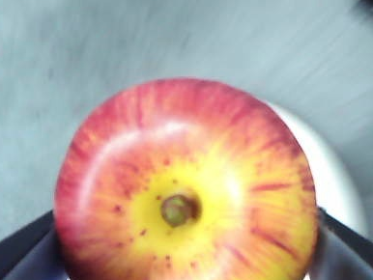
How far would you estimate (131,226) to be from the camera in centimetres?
9.9

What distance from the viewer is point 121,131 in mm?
102

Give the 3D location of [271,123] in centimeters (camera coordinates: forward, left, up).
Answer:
(10.2, -2.0, 0.4)

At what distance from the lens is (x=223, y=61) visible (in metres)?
0.36

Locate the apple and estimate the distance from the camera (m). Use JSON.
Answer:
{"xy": [186, 209], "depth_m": 0.097}

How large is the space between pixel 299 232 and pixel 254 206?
1.3cm

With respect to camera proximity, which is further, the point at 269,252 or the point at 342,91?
the point at 342,91

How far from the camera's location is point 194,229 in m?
0.10

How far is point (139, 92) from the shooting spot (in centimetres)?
10.9

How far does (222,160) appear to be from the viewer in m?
0.10

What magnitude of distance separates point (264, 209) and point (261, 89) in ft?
0.86

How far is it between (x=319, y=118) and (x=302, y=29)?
0.260ft

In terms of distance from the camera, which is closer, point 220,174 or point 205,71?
point 220,174

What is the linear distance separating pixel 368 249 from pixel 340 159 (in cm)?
23.3

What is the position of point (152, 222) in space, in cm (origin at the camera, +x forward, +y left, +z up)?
(9.9, 0.8, -1.9)

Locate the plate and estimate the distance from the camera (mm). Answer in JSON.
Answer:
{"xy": [333, 188], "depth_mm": 302}

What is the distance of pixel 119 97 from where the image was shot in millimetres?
110

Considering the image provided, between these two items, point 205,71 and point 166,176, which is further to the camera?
point 205,71

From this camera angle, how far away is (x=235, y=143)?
99 mm
